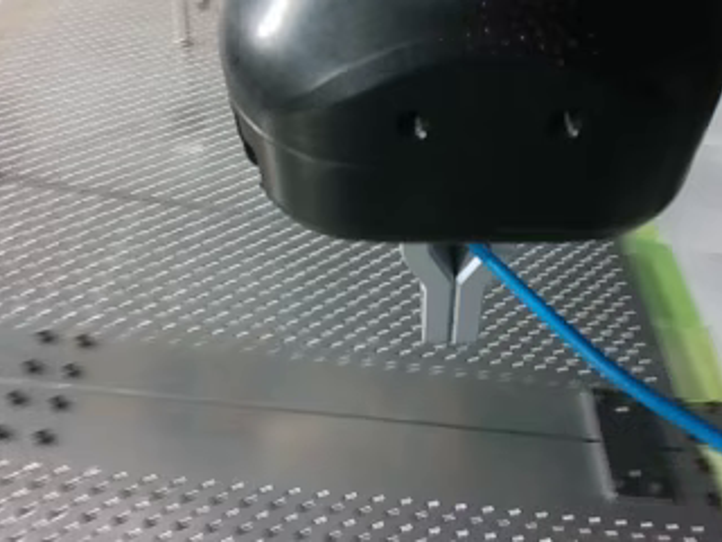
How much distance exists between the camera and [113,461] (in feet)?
1.610

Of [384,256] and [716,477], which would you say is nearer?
[716,477]

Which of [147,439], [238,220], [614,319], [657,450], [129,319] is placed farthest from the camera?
[238,220]

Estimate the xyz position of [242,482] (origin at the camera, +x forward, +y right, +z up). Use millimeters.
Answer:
(488, -84, -150)

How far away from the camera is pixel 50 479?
477 mm

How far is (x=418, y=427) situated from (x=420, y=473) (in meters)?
0.040

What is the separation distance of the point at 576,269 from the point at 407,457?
0.293 m

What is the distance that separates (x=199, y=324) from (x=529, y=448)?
0.291 meters

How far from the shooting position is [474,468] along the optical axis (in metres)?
0.513

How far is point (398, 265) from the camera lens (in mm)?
668

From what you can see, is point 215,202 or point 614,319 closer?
point 614,319

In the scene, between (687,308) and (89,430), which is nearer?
(89,430)

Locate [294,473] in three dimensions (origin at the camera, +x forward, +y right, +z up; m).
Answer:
(0.497, -0.048, -0.146)

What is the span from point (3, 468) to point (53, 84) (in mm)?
504

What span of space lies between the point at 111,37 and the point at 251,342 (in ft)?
1.789

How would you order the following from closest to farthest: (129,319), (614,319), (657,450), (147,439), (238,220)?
(147,439), (657,450), (129,319), (614,319), (238,220)

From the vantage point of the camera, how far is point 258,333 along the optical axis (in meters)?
0.588

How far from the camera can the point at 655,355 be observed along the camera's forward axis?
615mm

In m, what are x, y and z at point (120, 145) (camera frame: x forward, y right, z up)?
(0.756, -0.256, 0.133)

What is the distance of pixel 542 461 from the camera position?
0.523 metres

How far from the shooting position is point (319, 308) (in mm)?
615

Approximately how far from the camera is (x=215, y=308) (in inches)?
23.74

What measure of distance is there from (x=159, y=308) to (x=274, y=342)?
103 mm
